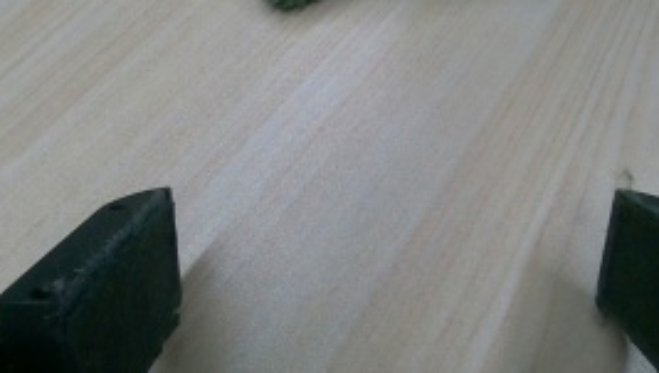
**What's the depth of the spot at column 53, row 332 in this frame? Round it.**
0.06 m

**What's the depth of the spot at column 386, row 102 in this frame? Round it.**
0.12 m

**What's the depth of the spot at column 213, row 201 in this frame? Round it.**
0.11 m

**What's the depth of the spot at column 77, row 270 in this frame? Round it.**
0.07 m

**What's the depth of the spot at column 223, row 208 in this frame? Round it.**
0.11 m

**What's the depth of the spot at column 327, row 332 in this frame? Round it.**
0.10 m

